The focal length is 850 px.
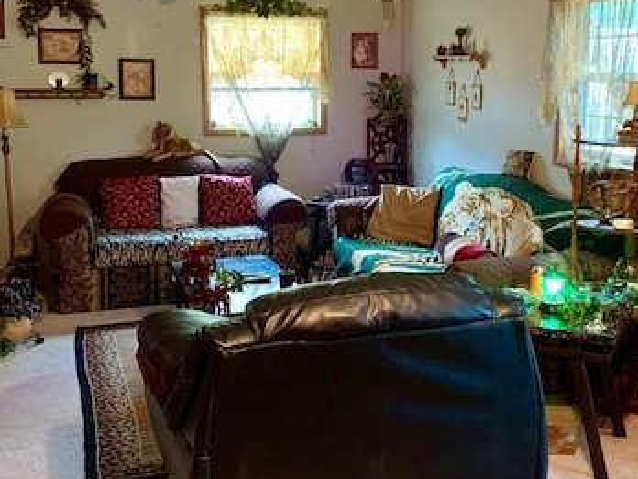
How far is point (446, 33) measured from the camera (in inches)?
247

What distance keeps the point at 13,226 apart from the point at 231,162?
164 centimetres

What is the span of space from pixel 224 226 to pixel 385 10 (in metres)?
2.31

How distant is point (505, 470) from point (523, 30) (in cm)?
342

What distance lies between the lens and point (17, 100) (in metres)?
6.29

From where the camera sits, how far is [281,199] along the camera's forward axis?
238 inches

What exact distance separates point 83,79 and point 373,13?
236 centimetres

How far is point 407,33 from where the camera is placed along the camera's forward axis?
6.99 meters

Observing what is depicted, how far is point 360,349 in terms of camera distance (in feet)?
7.51

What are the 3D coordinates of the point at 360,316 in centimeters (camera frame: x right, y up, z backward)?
(11, -20, -227)

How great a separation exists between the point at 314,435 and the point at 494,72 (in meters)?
3.87

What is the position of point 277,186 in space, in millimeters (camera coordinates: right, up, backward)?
(-309, 409, -6528)

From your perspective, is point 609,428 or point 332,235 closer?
point 609,428

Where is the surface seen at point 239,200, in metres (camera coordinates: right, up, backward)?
(-0.58, 0.29, -6.37)

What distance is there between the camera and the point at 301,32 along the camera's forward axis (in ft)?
22.4

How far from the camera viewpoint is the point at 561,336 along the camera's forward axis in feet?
11.3

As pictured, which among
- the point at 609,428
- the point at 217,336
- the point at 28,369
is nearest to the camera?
the point at 217,336

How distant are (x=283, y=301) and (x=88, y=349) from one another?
9.85ft

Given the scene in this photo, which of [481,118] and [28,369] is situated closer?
[28,369]

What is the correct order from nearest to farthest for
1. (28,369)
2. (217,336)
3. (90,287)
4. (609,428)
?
(217,336) < (609,428) < (28,369) < (90,287)

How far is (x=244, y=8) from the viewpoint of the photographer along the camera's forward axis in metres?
6.60

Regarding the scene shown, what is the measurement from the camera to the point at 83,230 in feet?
18.4

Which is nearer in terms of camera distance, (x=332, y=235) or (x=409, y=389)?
(x=409, y=389)
